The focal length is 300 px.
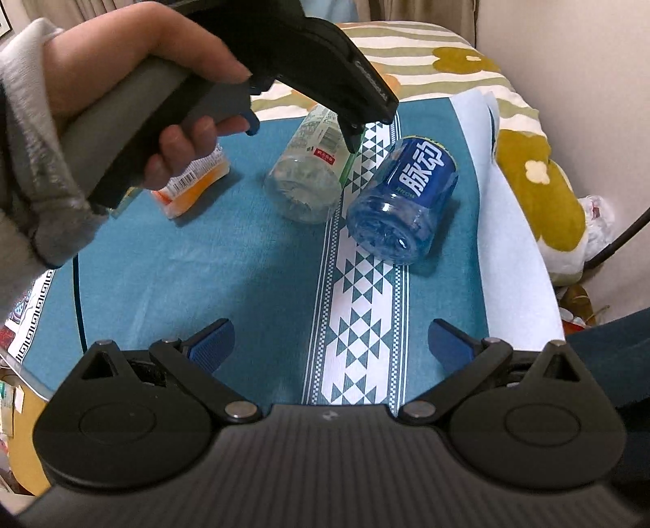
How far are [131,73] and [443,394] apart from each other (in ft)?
0.520

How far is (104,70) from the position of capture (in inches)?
2.98

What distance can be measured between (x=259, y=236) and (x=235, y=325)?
8.5 centimetres

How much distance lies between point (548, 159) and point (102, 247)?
70.1 centimetres

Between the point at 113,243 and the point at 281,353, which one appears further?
the point at 113,243

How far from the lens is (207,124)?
0.146 m

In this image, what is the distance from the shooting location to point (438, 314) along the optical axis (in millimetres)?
209

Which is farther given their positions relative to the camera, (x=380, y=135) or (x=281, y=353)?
(x=380, y=135)

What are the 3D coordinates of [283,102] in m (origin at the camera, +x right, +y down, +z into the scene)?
(-0.118, -0.382, 0.721)

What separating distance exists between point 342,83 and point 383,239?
0.112 metres

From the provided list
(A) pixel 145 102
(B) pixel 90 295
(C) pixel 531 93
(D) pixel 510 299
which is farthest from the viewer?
(C) pixel 531 93

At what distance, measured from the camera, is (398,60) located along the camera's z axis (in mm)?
761

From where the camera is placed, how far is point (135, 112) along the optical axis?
0.330ft

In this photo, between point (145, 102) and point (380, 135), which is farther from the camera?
point (380, 135)

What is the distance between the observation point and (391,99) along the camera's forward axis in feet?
0.556

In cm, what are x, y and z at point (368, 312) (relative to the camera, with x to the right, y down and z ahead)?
(2.9, 4.7, 22.1)

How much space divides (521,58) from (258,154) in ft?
3.173

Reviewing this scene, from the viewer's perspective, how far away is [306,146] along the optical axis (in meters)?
0.235

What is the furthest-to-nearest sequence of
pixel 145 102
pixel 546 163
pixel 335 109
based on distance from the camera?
pixel 546 163 > pixel 335 109 > pixel 145 102

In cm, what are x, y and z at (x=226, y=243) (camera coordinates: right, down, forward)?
(-9.7, -0.5, 27.4)

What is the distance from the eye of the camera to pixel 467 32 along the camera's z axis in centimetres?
97.5

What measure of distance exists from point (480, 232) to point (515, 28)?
3.305 feet

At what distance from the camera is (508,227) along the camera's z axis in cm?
17.4
